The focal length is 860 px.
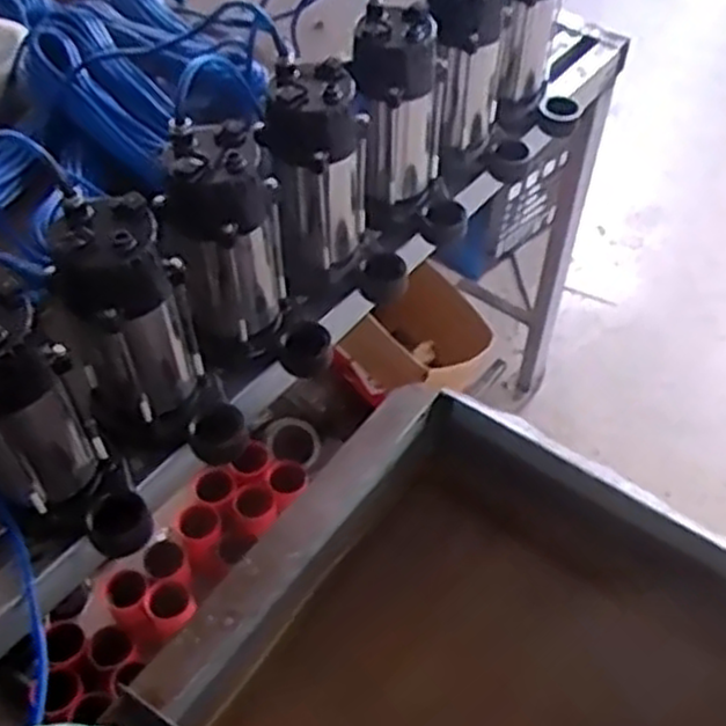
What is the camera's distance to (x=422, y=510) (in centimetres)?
96.4

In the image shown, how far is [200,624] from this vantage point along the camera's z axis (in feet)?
2.359

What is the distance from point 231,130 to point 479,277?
1345 millimetres

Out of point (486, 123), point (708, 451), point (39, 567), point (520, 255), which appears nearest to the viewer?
point (39, 567)

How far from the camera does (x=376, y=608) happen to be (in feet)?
3.185

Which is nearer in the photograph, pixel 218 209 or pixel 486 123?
pixel 218 209

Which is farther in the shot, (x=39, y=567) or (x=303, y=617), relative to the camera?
(x=303, y=617)

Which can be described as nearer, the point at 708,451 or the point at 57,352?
the point at 57,352

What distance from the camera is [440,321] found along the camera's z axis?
1.893 meters

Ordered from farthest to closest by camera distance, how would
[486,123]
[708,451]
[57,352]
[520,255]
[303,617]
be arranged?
[520,255], [708,451], [486,123], [303,617], [57,352]

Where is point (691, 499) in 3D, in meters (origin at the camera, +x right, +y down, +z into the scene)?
(0.706, 0.293, 1.796)

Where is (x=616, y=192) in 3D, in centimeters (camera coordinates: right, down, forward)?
(63.2, -42.0, 215.2)

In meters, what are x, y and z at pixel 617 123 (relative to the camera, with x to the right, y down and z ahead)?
(0.733, -0.684, 2.501)

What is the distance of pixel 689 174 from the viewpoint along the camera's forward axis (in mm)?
2296

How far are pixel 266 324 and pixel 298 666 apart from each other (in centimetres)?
39.1

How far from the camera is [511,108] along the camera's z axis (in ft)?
3.775

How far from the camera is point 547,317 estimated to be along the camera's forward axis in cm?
169.1

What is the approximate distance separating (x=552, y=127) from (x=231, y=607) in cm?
77.7

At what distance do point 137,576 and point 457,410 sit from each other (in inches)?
30.72

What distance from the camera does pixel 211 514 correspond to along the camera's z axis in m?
1.555

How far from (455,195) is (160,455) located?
0.511 m

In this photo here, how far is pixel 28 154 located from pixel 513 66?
0.599 meters

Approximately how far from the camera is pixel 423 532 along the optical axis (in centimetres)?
96.8
